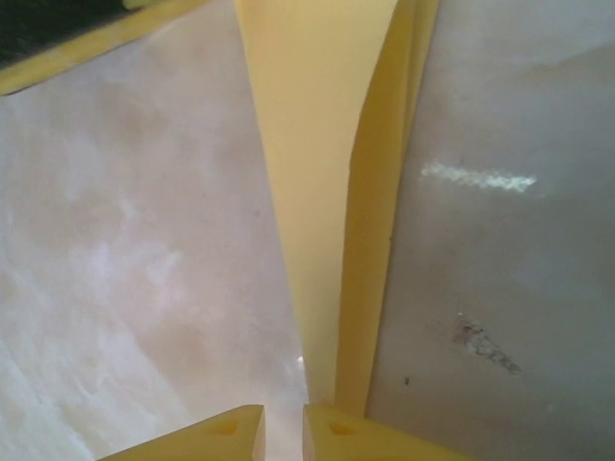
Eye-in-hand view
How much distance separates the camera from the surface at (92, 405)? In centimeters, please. 14.7 cm
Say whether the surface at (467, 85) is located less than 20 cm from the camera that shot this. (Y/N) Y
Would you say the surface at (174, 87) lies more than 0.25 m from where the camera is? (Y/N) N
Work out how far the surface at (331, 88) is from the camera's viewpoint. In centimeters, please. 9.1 cm
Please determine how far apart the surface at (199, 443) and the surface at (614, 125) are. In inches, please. 3.0 in
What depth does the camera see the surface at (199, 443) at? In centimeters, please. 7.1 cm
